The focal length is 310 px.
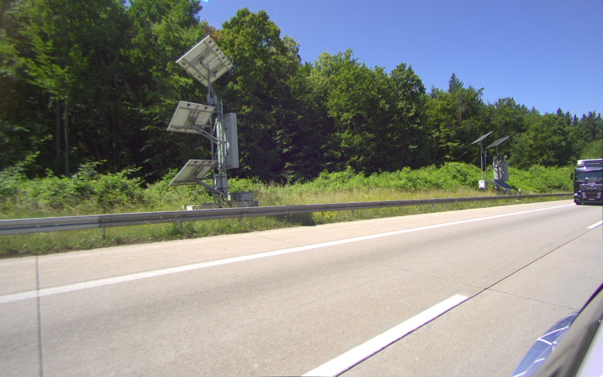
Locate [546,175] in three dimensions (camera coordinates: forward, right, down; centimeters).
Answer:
(5771, 4610, -173)

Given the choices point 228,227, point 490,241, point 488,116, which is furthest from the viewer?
point 488,116

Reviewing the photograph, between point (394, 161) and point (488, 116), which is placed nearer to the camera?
point (394, 161)

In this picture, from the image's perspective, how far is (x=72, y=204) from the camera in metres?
10.8

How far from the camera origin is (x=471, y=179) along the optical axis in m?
32.5

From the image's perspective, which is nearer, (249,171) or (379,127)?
(249,171)

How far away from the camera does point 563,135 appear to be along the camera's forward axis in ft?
255

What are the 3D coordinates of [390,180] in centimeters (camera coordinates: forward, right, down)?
(2477, 742, -33)

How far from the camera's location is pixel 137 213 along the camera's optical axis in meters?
9.77

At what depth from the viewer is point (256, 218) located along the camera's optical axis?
11029mm

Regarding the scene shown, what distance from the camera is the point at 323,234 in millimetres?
9522

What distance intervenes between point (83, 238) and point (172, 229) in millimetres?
2082

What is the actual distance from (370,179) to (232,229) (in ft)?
48.9

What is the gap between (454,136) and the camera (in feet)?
209

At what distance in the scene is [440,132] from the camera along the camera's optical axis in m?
71.5

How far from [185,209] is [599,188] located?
3351 cm

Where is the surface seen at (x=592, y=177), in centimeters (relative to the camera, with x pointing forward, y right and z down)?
(2674, 2533, -61)

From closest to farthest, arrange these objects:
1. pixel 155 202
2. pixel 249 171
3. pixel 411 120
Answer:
pixel 155 202
pixel 249 171
pixel 411 120

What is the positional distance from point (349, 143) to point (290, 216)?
32.1 metres

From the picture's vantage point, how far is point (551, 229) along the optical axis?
1089 cm

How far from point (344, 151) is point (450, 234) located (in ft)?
103

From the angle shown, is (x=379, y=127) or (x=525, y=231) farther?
(x=379, y=127)

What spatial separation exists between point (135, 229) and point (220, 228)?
7.86 feet
